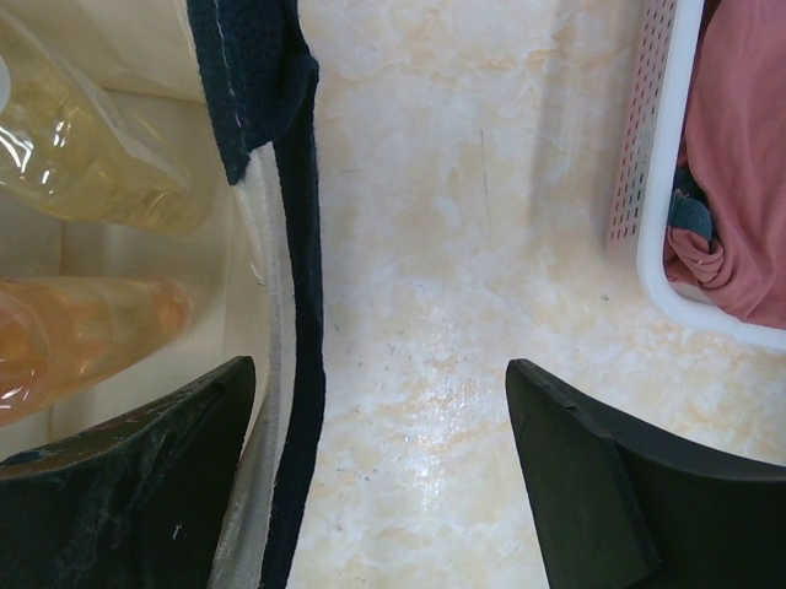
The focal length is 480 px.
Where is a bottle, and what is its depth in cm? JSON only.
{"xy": [82, 162], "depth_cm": 18.2}
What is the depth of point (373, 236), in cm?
33.5
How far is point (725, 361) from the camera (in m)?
0.38
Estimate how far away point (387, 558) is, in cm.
35.0
